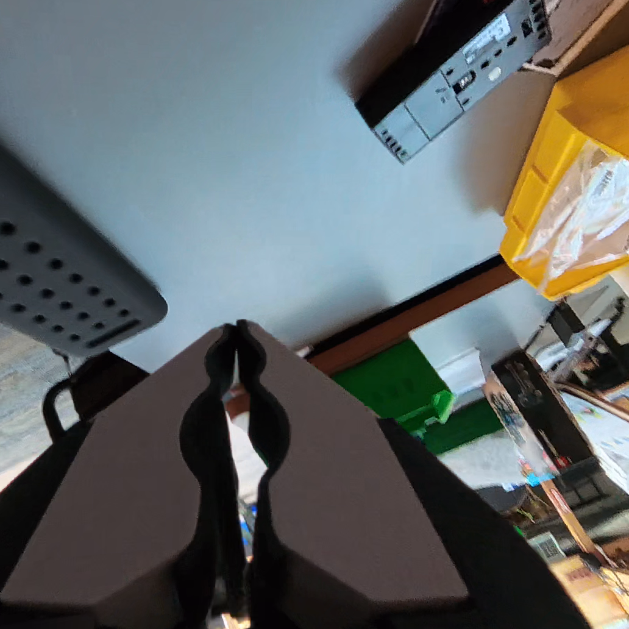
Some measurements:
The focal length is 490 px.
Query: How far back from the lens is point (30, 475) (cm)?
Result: 7.4
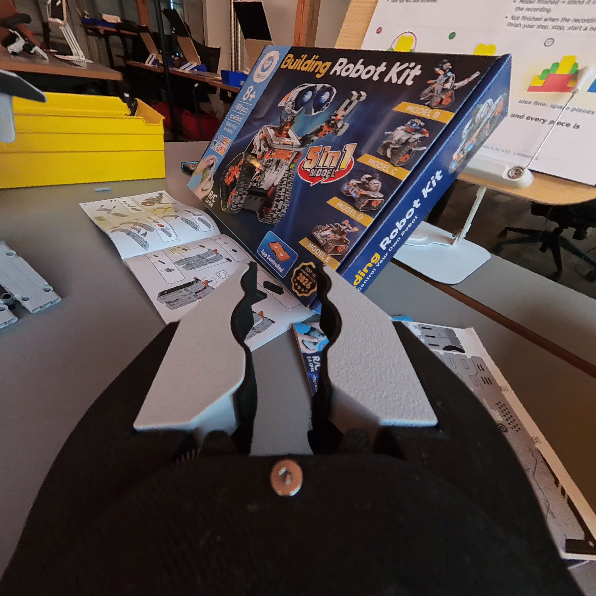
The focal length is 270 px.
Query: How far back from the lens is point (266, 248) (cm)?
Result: 27.1
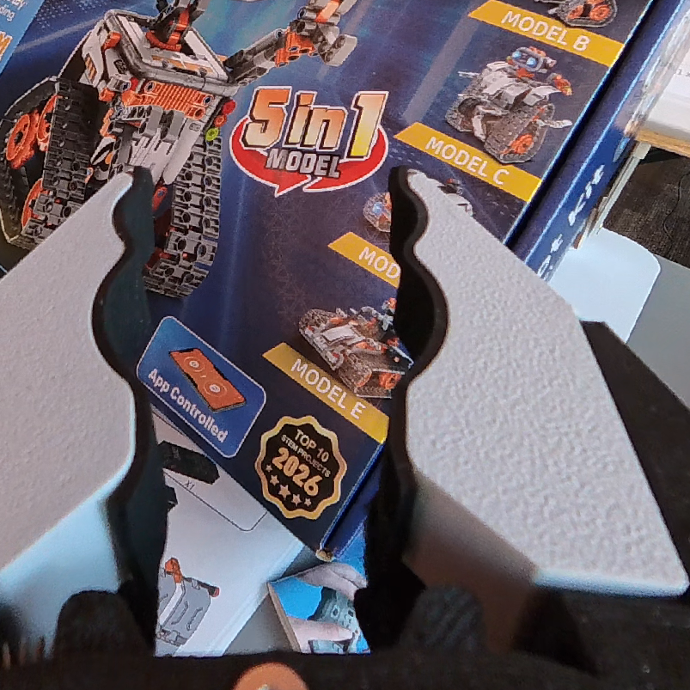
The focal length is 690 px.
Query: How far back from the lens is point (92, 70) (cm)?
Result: 27.9
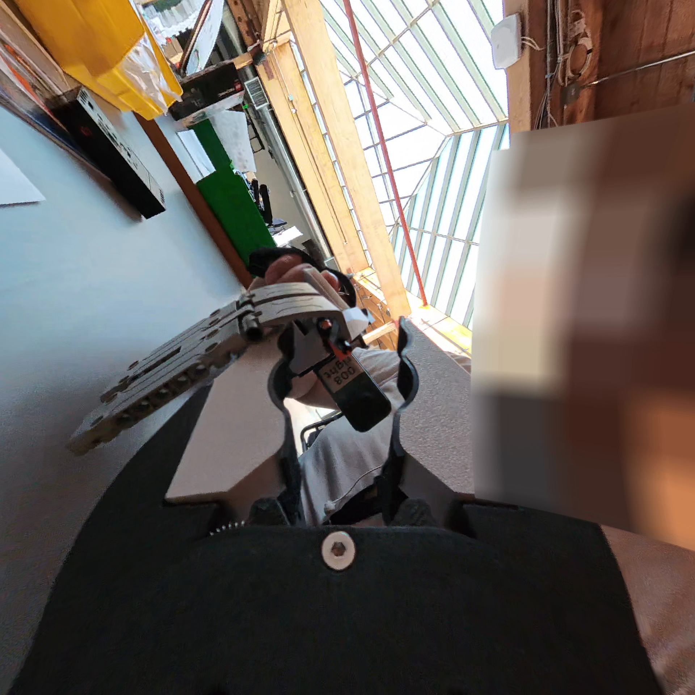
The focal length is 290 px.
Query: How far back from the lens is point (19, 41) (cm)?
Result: 25.6
